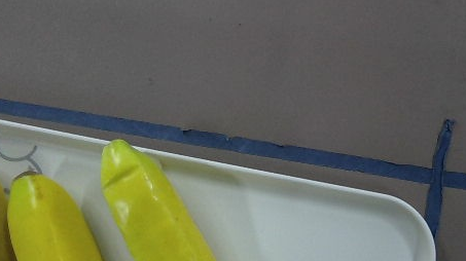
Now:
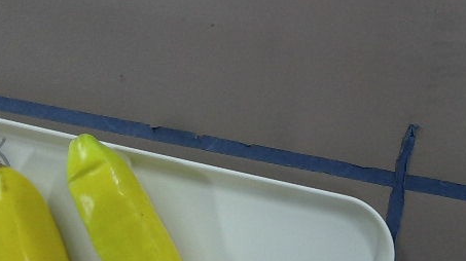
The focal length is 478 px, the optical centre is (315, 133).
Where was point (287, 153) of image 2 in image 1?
[320, 152]
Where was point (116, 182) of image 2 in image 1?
[150, 187]
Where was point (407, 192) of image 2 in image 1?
[446, 189]
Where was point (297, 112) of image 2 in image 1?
[329, 110]
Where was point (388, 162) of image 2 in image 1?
[424, 159]
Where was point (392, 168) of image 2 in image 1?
[429, 164]
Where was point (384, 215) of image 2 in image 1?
[423, 213]
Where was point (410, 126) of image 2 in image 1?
[446, 121]
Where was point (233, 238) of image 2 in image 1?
[268, 241]
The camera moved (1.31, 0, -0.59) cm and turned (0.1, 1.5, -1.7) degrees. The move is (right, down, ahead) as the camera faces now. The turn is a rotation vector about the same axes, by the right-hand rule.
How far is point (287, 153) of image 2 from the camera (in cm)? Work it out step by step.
Match in image 1: (320, 152)
Lens distortion: small
Without the rotation = (320, 152) rotated by (-0.1, -1.5, 1.7) degrees = (307, 153)
Parallax in x = 307 - 287 = 20 px
Pixels from centre = 307 - 315 = -8 px
Depth = (focal length · move right - pixels from centre · move ahead) / parallax = (478 · 1.31 - (-8) · (-0.59)) / 20 = (626.18 - 4.72) / 20 = 621.46 / 20 = 31.1 cm
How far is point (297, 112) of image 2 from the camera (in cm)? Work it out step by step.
Match in image 1: (329, 110)
Lens distortion: small
Without the rotation = (329, 110) rotated by (-0.1, -1.5, 1.7) degrees = (317, 111)
Parallax in x = 317 - 297 = 20 px
Pixels from centre = 317 - 315 = 2 px
Depth = (focal length · move right - pixels from centre · move ahead) / parallax = (478 · 1.31 - 2 · (-0.59)) / 20 = (626.18 - (-1.18)) / 20 = 627.36 / 20 = 31.4 cm
